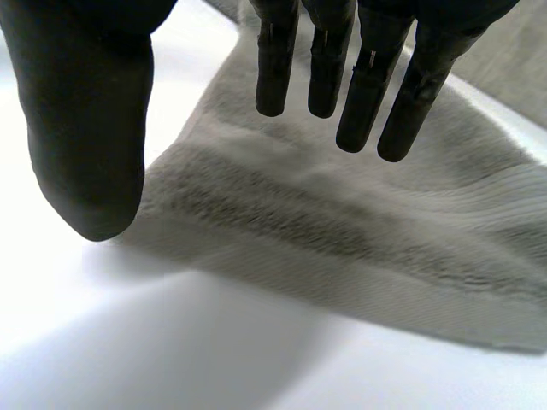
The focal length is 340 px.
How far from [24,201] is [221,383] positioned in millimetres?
100

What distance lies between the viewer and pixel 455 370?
131mm

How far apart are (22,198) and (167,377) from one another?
8.7 centimetres

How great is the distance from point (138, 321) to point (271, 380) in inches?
1.90

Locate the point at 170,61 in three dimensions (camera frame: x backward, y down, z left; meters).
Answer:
(-0.235, -0.099, 0.070)

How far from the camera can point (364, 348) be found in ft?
0.415

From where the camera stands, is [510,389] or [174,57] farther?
[174,57]

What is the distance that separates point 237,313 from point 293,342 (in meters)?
0.023

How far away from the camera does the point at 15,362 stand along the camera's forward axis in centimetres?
9.6

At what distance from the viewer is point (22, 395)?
0.091 meters

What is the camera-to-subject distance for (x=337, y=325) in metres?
0.130

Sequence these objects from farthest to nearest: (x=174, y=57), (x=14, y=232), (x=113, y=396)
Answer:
(x=174, y=57) → (x=14, y=232) → (x=113, y=396)

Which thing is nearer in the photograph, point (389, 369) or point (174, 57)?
point (389, 369)

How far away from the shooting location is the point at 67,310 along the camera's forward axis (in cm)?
10.8

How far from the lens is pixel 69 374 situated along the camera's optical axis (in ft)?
0.319

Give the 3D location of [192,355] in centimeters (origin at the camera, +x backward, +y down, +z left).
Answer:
(-10.9, 5.0, 2.5)

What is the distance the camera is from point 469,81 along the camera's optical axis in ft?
2.209
